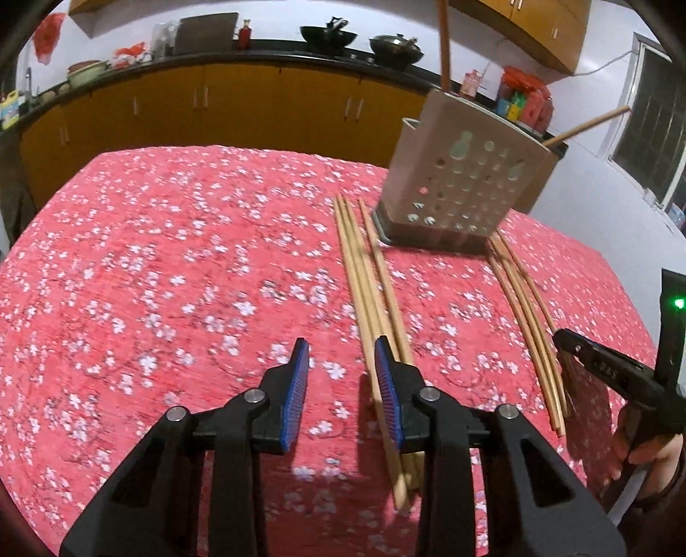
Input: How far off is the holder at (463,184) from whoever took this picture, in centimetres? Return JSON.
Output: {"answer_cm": 19.7}
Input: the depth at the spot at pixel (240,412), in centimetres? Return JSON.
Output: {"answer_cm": 6.9}
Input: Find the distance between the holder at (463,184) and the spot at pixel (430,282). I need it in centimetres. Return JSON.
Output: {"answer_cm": 8.9}
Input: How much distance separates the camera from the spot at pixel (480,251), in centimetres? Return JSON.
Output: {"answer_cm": 26.8}
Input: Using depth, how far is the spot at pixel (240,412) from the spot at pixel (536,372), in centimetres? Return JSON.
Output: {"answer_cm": 22.8}
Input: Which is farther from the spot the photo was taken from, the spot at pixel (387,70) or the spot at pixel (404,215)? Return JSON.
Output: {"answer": "spot at pixel (387,70)"}
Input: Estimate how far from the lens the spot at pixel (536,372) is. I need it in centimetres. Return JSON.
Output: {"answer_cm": 17.3}
